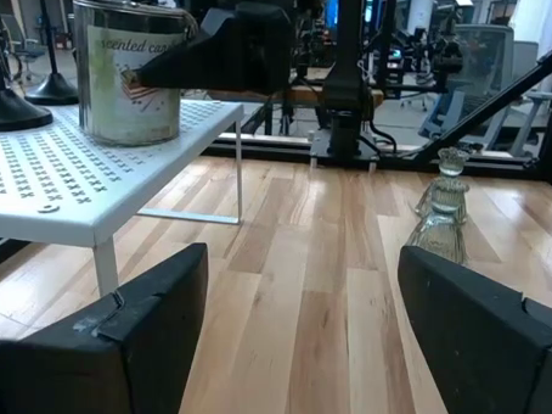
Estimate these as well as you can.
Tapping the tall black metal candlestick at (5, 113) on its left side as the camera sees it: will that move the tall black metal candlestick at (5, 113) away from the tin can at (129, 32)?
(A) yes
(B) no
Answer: B
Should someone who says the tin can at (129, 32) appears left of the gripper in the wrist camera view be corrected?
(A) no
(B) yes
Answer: A
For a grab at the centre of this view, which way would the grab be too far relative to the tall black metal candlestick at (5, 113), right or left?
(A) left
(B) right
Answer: B
